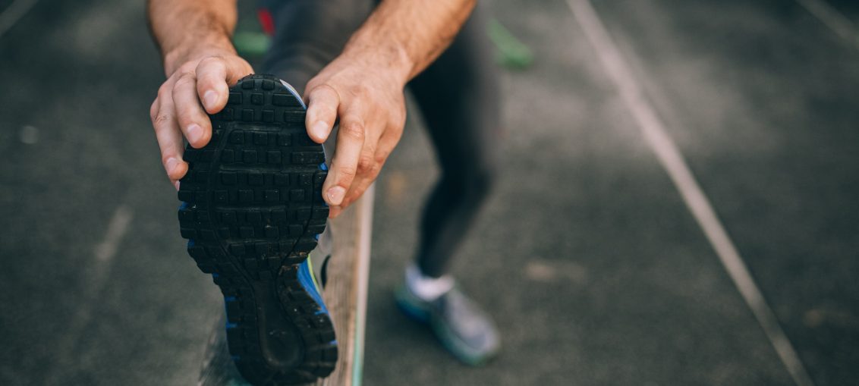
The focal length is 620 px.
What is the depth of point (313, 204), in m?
0.54
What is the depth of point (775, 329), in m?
1.29
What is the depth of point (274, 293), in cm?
55.6
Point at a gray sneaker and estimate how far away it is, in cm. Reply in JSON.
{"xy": [454, 323], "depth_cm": 116.2}
